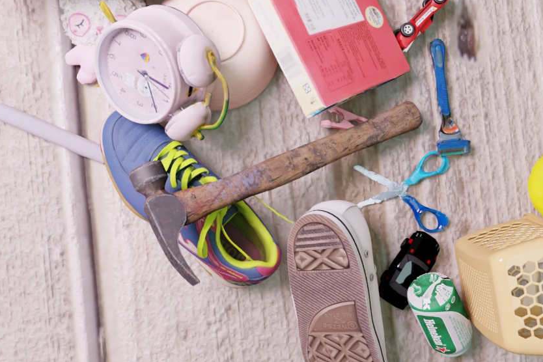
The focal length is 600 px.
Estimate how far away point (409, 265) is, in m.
0.67
